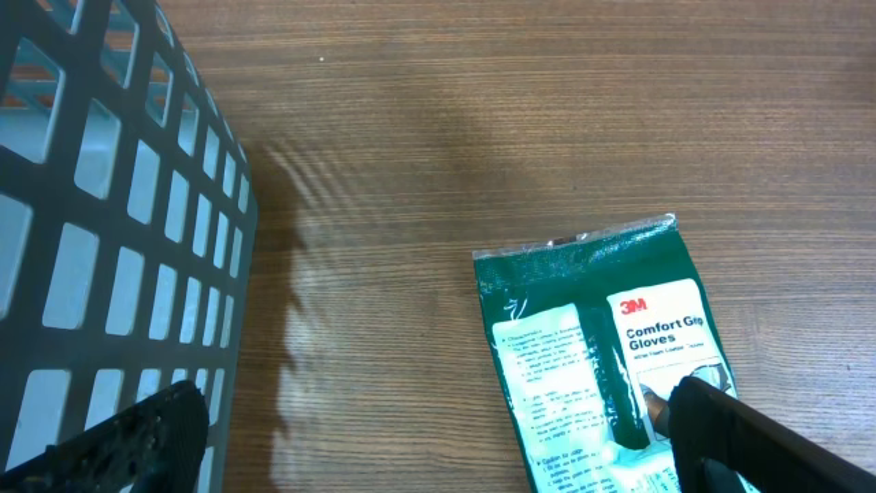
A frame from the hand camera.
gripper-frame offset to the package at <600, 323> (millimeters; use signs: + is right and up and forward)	[+94, -82, +143]
